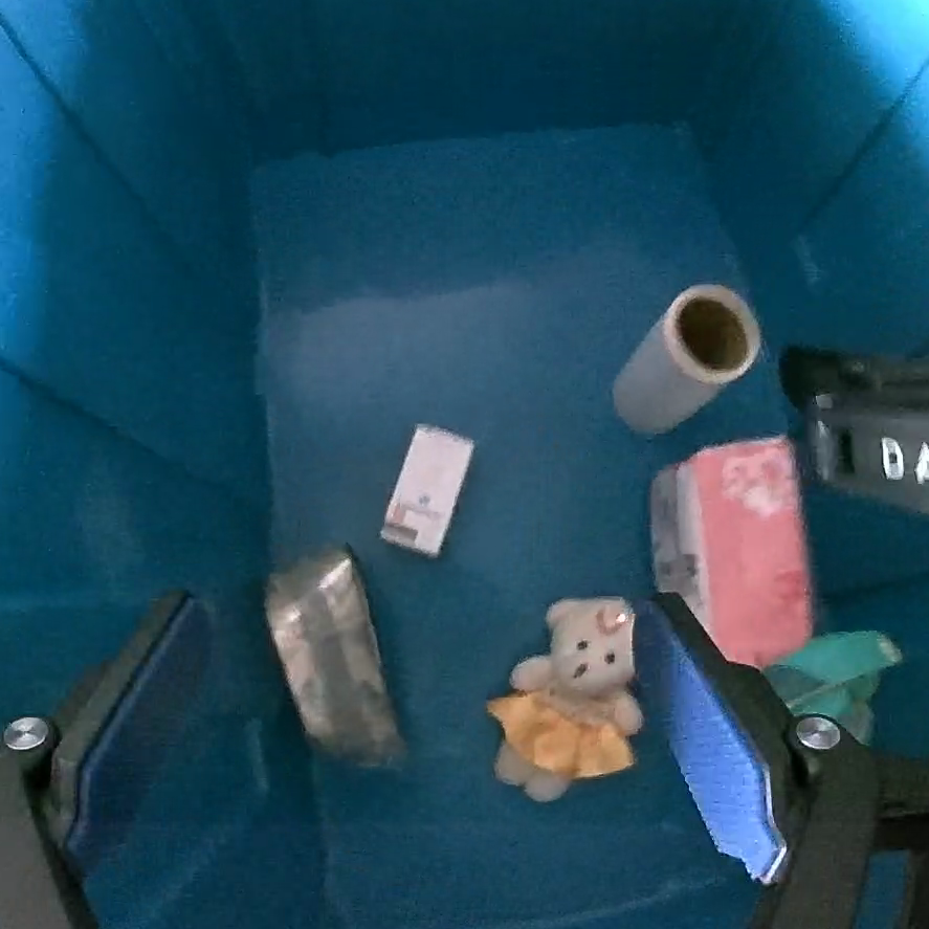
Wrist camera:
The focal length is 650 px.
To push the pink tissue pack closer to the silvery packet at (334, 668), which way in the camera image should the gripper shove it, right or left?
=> Left
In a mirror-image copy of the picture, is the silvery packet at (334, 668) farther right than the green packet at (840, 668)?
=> Yes
